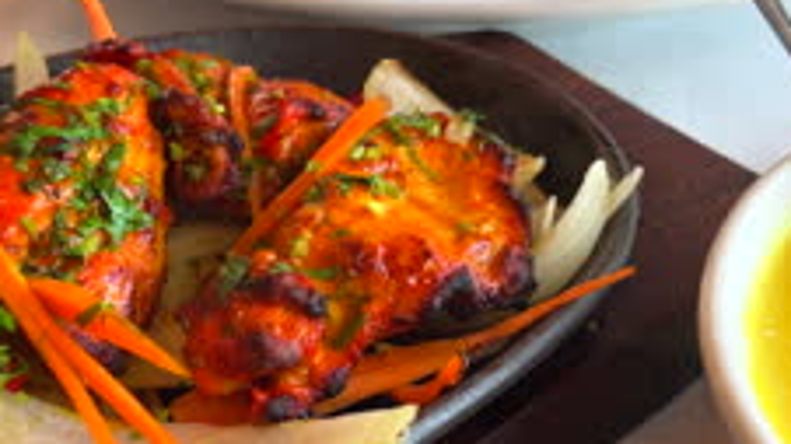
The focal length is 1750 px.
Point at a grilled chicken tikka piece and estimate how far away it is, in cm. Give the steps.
Position in the image: (362, 267)
Edge pixels: (197, 379), (512, 166)
Span in the image = sqrt((512 - 197)^2 + (379 - 166)^2) = 380 px
Actual span ≈ 5.7 cm
Distance = focal length * actual span / span in the image = 1750 * 5.7 / 380 = 26.2 cm
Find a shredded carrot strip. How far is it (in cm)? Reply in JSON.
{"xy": [19, 305], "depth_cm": 25.8}
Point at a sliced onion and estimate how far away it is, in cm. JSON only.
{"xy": [204, 442], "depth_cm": 25.5}
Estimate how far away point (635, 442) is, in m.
0.289
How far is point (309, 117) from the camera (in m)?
0.292
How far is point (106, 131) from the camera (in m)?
0.281
